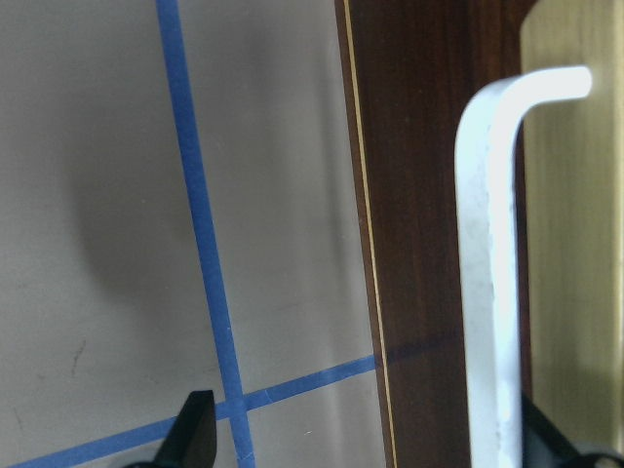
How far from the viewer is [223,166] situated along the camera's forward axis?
0.775 ft

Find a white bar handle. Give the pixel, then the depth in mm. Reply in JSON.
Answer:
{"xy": [484, 292], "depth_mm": 116}

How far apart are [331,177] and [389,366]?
11.6 centimetres

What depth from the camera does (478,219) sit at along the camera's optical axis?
112 millimetres

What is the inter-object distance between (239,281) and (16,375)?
4.46 inches

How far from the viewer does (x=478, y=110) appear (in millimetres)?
110

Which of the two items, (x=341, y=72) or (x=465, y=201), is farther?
(x=341, y=72)

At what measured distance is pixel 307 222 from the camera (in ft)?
0.843

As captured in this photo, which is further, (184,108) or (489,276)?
(184,108)

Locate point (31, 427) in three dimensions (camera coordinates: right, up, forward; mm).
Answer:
(-137, -93, 217)

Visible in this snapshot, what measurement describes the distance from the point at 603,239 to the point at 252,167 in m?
0.171

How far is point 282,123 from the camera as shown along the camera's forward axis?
24.5cm

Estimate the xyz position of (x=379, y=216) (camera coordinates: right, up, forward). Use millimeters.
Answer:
(35, 10, 244)

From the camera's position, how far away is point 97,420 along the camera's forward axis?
0.228 m

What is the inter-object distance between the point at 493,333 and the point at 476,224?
28 millimetres

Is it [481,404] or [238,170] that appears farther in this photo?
[238,170]

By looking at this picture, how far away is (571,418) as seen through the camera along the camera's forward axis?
0.132m

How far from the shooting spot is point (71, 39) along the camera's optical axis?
204 mm
